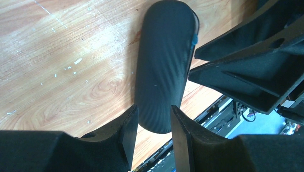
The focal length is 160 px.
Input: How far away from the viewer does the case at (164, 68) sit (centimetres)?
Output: 17.8 centimetres.
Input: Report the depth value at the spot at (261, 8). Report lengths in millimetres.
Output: 154 millimetres.
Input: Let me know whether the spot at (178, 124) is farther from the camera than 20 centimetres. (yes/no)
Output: No.
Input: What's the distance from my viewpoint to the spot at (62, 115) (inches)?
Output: 6.9 inches.
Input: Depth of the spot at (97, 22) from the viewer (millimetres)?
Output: 160 millimetres.
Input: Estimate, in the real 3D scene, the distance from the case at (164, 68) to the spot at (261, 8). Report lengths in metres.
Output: 0.115 metres.
